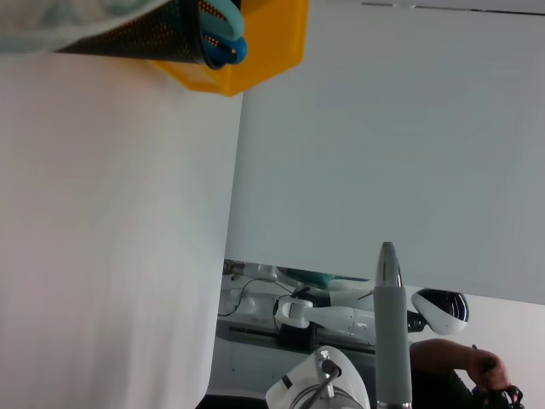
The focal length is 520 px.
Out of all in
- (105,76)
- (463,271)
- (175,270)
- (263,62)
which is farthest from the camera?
(463,271)

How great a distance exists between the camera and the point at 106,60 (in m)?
0.357

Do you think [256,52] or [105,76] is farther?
[256,52]

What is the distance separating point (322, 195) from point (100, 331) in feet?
1.467

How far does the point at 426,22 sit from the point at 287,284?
5.131 feet

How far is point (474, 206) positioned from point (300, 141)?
0.870 feet

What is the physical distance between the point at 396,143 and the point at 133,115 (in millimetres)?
455

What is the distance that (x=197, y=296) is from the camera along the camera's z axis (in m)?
0.653

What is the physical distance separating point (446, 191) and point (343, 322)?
1176mm

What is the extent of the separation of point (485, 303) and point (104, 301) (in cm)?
215.9

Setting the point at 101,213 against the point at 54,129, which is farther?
the point at 101,213

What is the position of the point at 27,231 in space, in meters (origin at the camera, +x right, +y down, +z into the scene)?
(-0.133, 0.014, 0.292)

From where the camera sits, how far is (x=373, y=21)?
0.763 metres

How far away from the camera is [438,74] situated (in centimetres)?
74.4

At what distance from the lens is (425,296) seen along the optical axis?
6.579 feet

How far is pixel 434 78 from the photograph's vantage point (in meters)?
0.744

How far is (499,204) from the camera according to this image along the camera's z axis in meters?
0.730

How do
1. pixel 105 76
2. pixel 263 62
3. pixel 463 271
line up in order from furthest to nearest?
pixel 463 271
pixel 263 62
pixel 105 76

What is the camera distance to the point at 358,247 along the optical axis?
767mm

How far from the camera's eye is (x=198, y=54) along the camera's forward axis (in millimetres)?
237

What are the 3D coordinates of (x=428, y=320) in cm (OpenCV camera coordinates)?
(62.3, 43.8, 200.3)

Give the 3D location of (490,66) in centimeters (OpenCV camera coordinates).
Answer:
(31.1, -19.6, 73.0)

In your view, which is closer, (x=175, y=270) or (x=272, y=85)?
(x=175, y=270)
